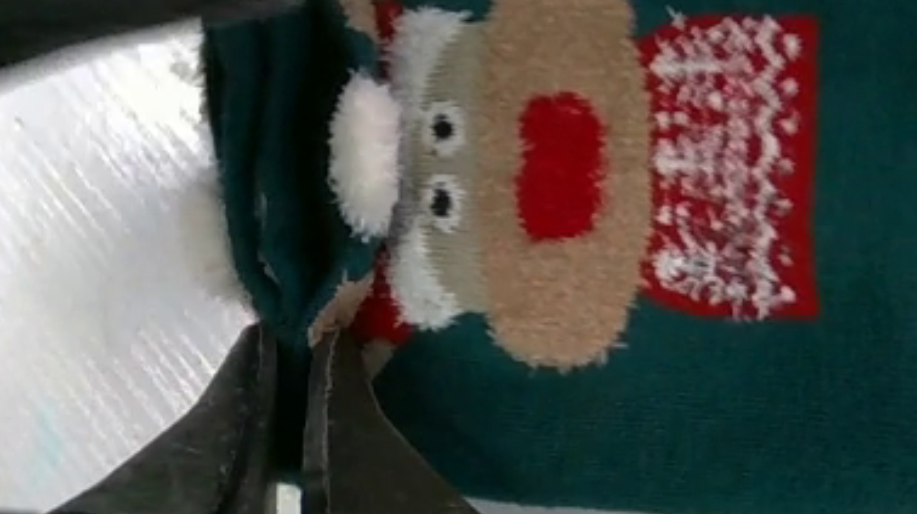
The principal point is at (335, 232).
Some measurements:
Please provide the x, y, z coordinates, in cm, of the teal sock in a frame centered at the closed fingertips of the gripper and aligned with the camera (x right, y down, z forward). -> 5.2, -2.1, -2.3
